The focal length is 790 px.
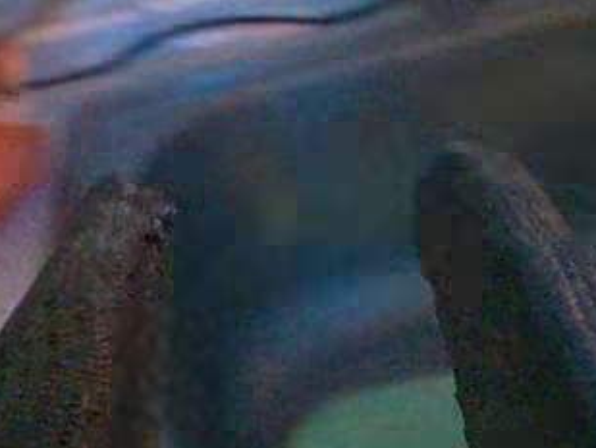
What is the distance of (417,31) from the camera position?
50.5cm

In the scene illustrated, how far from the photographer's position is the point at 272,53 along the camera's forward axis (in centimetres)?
50.3

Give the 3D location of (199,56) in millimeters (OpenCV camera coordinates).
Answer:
(-67, -111, 518)

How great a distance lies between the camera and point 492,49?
0.498 metres

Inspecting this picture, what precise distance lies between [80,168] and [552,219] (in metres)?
0.345

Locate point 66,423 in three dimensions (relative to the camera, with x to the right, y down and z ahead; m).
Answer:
(-0.018, 0.016, 0.062)

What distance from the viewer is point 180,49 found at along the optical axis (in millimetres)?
533

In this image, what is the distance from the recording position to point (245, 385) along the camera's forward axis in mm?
478

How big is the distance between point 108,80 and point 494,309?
45.8cm

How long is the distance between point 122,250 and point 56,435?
0.072 ft

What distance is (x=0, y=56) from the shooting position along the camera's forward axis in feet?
1.236

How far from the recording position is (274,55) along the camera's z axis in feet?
1.652

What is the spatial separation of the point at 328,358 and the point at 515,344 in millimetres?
440

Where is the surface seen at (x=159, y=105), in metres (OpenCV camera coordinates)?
(-0.084, -0.070, 0.461)

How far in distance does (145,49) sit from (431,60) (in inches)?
7.60

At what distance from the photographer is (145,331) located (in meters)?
0.077

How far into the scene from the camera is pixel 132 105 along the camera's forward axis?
462mm

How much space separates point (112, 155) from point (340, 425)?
0.669 feet
